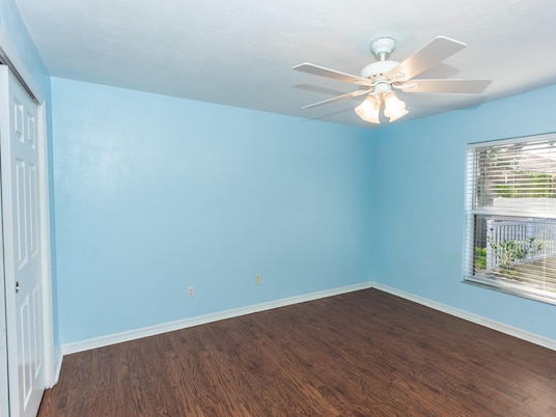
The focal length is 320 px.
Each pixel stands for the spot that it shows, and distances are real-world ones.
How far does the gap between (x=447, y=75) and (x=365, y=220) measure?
2534 millimetres

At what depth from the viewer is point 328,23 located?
1831 millimetres

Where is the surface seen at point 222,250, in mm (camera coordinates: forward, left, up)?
(3625, 608, -468)

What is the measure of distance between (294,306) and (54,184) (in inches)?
110

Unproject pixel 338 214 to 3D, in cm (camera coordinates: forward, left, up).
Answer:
(447, -86, -8)

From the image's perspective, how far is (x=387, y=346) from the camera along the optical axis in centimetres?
293

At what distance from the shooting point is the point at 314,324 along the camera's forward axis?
3486 millimetres

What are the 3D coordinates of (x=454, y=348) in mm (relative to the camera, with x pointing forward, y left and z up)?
(2876, -1639, -1291)

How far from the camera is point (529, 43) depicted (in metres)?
1.99

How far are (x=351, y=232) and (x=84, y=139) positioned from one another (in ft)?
11.0

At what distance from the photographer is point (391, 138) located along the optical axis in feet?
14.6

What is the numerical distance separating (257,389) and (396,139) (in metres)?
3.53

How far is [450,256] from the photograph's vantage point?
146 inches

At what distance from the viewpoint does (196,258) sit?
11.4ft

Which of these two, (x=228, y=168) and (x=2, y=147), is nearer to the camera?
(x=2, y=147)

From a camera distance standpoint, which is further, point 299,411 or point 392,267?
point 392,267

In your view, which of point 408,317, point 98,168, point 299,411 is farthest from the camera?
point 408,317

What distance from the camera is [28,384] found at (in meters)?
1.95

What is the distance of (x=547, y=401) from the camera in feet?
6.88

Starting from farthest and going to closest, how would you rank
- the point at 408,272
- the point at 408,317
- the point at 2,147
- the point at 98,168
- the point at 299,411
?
the point at 408,272 → the point at 408,317 → the point at 98,168 → the point at 299,411 → the point at 2,147

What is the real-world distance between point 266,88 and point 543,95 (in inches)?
101

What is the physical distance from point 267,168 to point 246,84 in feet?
3.86

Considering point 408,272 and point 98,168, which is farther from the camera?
point 408,272
